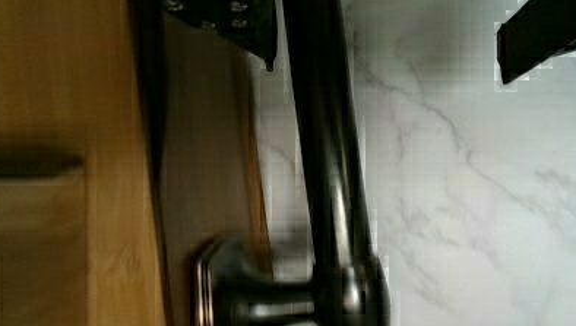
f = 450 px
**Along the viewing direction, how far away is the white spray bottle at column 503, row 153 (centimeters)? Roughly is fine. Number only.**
Can't see any white spray bottle

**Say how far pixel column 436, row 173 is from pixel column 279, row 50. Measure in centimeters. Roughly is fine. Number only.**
11

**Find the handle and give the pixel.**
column 331, row 133

